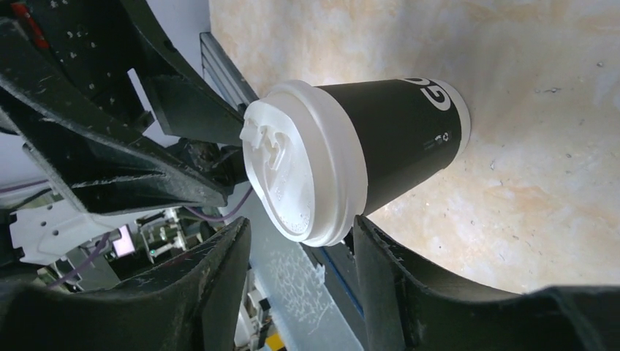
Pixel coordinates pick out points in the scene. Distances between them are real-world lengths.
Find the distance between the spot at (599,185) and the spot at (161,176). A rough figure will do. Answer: About 9 inches.
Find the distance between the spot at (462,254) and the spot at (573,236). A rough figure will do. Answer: About 3 inches.
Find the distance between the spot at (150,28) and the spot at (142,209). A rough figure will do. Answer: About 4 inches.
